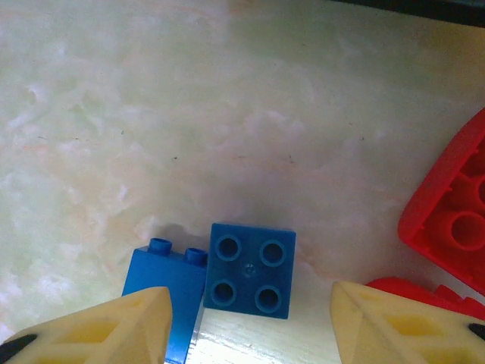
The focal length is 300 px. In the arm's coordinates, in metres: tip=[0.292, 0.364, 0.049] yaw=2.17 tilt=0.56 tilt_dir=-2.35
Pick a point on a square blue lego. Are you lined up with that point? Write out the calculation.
Square blue lego: pixel (250, 268)
Going straight down, the gripper lands at: (254, 287)
Error right in the picture ≈ -0.002 m
Error up in the picture ≈ 0.006 m
Picture right, in the arm's axes = (cos(yaw), sin(yaw)) = (cos(2.17), sin(2.17)) = (-0.564, 0.826)
Picture up, in the arm's axes = (-sin(yaw), cos(yaw)) = (-0.826, -0.564)
Move = error right * picture right + error up * picture up = -0.002 * (-0.564, 0.826) + 0.006 * (-0.826, -0.564) = (-0.004, -0.005) m
Goal = tip + move = (0.292, 0.364) + (-0.004, -0.005) = (0.288, 0.359) m
Length of the move = sqrt((-0.004)^2 + (-0.005)^2) = 0.006 m
Lined up (within 0.02 m)? 0.006 < 0.02, so yes
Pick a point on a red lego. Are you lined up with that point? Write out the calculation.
Red lego: pixel (447, 212)
Going straight down, the gripper lands at: (254, 287)
Error right in the picture ≈ 0.069 m
Error up in the picture ≈ 0.024 m
Picture right, in the arm's axes = (cos(yaw), sin(yaw)) = (cos(2.17), sin(2.17)) = (-0.564, 0.826)
Picture up, in the arm's axes = (-sin(yaw), cos(yaw)) = (-0.826, -0.564)
Move = error right * picture right + error up * picture up = 0.069 * (-0.564, 0.826) + 0.024 * (-0.826, -0.564) = (-0.059, 0.043) m
Goal = tip + move = (0.292, 0.364) + (-0.059, 0.043) = (0.233, 0.407) m
Length of the move = sqrt((-0.059)^2 + 0.043^2) = 0.073 m
Lined up (within 0.02 m)? 0.073 >= 0.02, so no
